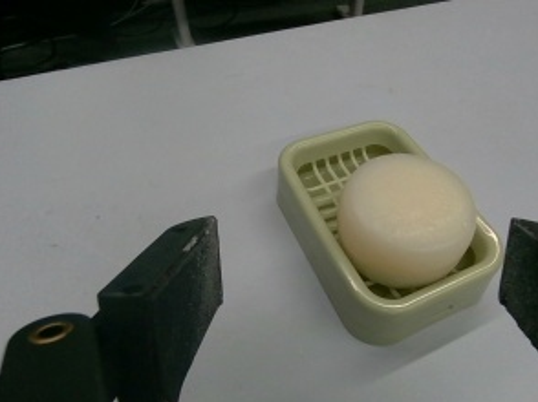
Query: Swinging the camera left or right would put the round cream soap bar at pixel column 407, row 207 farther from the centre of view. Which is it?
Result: left
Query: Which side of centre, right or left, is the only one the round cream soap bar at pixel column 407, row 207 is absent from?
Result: left
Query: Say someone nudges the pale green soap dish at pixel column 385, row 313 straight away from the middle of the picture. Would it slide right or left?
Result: right
